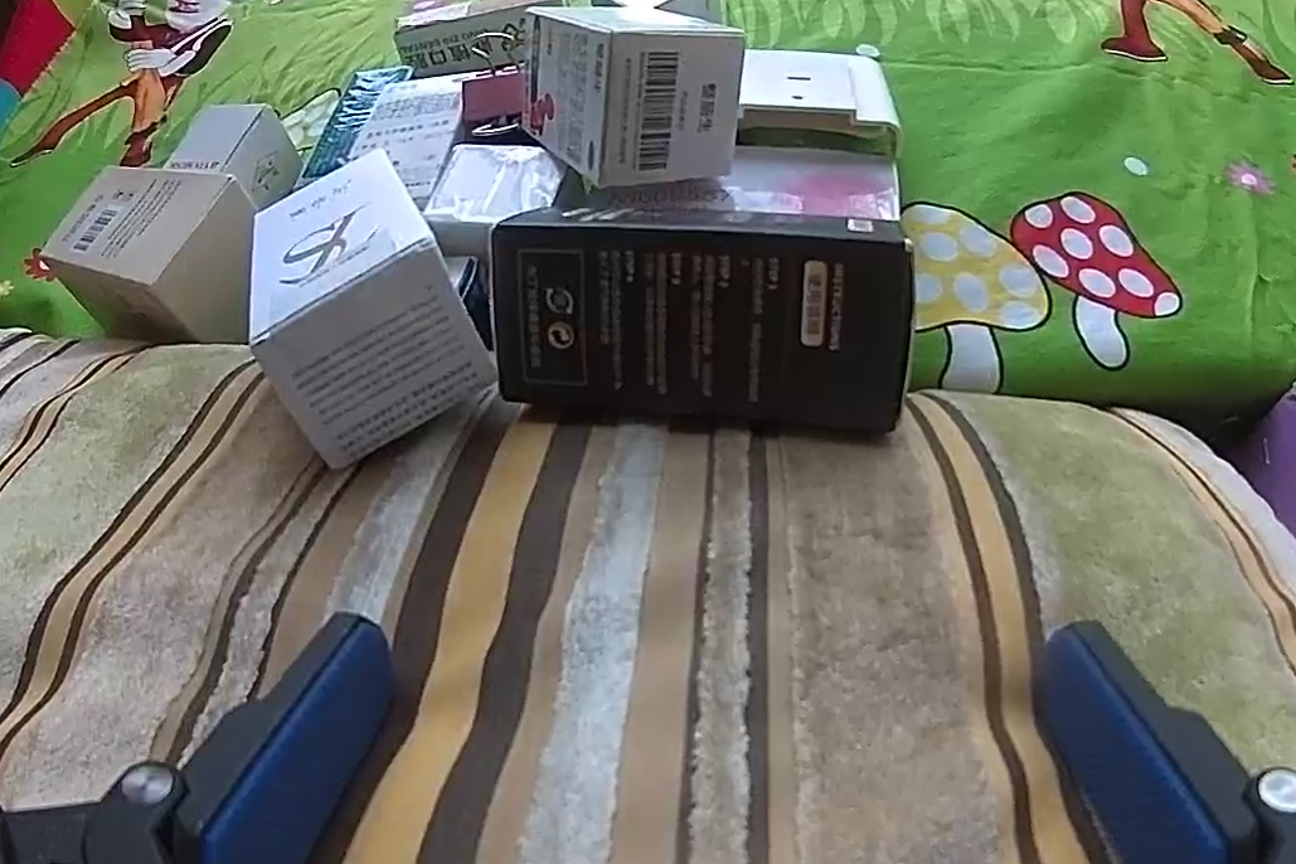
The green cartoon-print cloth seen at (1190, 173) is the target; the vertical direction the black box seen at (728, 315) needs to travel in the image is up.
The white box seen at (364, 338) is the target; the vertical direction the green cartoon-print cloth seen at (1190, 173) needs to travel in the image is down.
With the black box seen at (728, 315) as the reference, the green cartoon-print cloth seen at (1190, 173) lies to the right in the picture.
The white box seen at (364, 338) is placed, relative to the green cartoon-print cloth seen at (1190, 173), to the left in this shot.
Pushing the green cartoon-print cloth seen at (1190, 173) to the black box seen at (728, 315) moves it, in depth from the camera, closer
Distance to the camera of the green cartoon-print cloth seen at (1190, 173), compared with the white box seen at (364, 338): farther.
